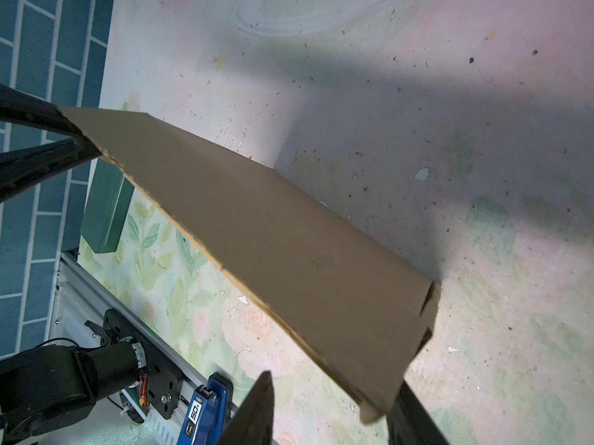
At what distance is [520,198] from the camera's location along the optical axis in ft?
0.582

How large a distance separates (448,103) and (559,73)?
0.071m

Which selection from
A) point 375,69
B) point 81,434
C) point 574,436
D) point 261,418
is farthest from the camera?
point 81,434

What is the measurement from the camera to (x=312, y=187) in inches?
10.80

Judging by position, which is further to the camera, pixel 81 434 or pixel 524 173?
pixel 81 434

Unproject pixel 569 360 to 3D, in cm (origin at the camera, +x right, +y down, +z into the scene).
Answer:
(19.0, 9.0, 15.8)

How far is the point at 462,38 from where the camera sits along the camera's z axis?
0.203m

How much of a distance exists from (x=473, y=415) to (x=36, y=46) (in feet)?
2.492

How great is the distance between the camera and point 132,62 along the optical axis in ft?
1.512

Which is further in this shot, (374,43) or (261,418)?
(374,43)

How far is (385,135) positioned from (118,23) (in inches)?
19.95

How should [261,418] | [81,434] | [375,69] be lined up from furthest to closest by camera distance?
[81,434] > [375,69] > [261,418]

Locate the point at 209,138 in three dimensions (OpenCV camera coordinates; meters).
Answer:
(-0.110, -0.100, 0.360)

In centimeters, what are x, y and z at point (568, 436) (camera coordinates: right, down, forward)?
(19.0, 14.0, 15.6)

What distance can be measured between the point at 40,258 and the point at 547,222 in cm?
79.4

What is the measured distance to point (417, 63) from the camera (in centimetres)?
22.1

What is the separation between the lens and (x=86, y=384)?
351 millimetres

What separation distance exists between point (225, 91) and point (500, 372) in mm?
394

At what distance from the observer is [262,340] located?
304mm

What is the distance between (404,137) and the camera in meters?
0.225

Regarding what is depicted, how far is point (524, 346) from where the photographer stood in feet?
0.565

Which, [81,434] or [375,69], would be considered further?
[81,434]

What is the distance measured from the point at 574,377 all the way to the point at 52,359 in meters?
0.516
